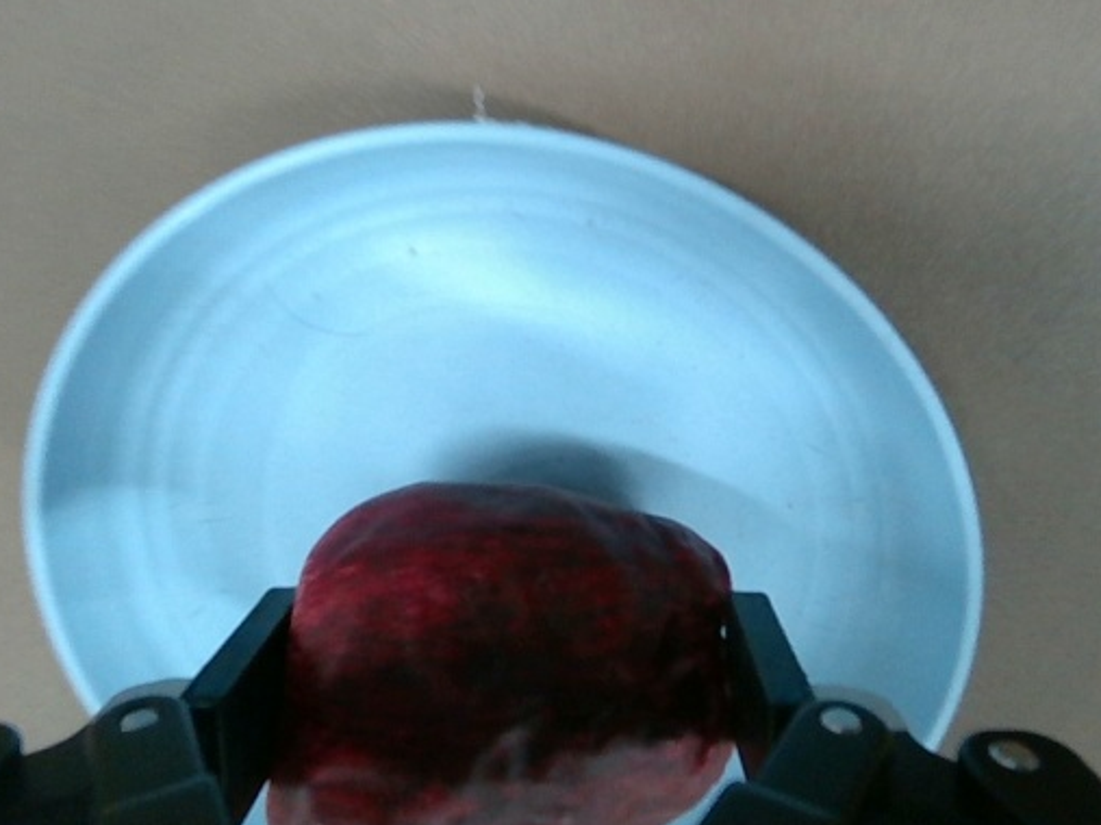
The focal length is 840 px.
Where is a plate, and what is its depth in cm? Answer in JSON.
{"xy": [381, 311], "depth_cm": 17.8}
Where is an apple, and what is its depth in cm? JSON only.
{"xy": [507, 665], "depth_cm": 13.0}
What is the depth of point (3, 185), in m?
0.184
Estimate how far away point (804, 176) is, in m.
0.168
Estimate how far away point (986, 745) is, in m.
0.103
